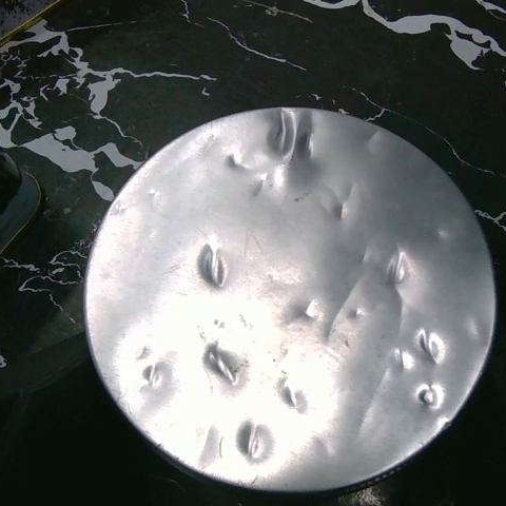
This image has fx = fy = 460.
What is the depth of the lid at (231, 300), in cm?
8.8
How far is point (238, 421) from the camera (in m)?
0.078
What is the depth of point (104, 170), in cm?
17.4
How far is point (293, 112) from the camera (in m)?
0.104
